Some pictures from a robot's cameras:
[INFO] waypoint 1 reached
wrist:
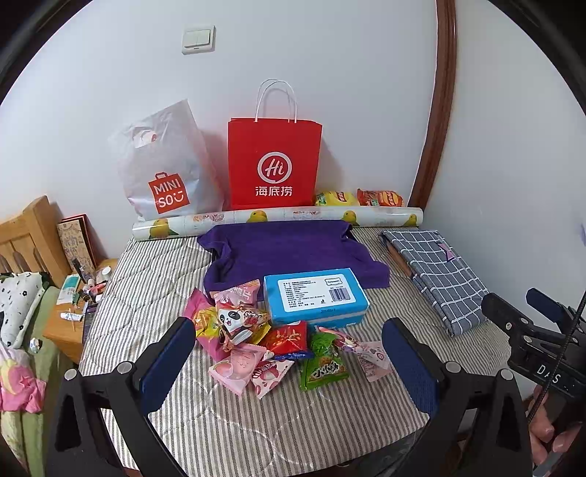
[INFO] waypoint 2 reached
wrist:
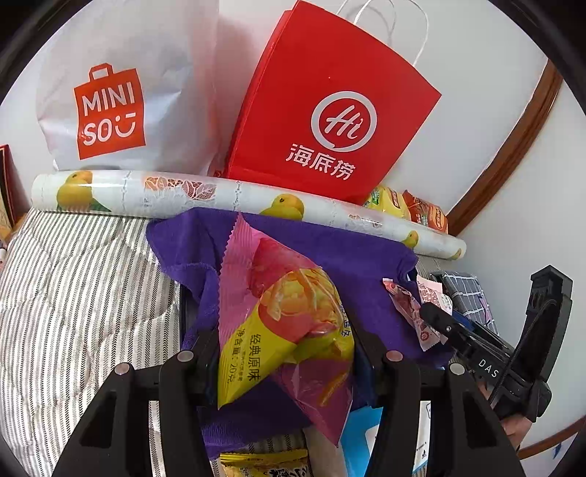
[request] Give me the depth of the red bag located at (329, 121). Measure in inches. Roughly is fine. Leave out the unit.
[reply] 9
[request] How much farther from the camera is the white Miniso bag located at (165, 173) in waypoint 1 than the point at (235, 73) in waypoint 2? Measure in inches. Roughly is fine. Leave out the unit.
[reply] 8
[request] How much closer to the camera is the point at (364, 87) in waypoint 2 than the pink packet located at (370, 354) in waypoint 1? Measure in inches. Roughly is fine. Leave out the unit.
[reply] 4
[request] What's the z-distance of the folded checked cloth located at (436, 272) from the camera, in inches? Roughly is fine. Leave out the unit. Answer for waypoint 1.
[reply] 18
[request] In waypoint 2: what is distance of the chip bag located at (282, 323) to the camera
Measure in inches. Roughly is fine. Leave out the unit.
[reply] 3
